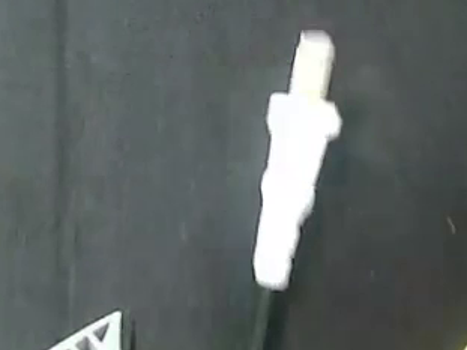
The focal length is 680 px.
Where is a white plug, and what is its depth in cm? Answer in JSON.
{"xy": [304, 120], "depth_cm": 14.9}
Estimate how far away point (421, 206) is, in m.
0.16
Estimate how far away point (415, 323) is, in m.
0.16
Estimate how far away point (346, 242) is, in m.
0.16
